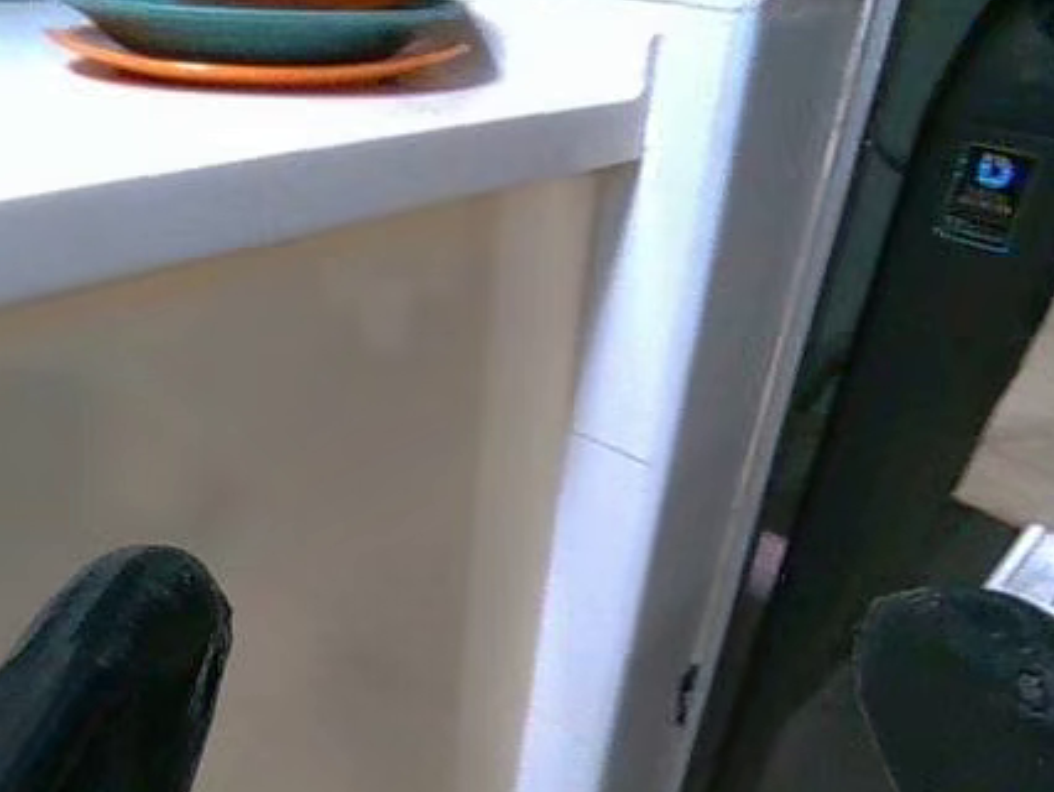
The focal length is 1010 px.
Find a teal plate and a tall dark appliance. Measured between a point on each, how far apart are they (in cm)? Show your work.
Teal plate: pixel (176, 40), depth ≈ 46.3 cm
Tall dark appliance: pixel (1028, 53), depth ≈ 54.8 cm
Offset in the image plane ≈ 44.4 cm
Depth offset = 54.8 - 46.3 = 8.5 cm
Distance = sqrt(offset in the image plane^2 + depth offset^2) = sqrt(44.4^2 + 8.5^2) = 45.2 cm
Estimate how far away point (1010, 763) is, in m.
0.077
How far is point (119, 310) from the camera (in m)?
0.367
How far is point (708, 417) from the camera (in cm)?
65.1
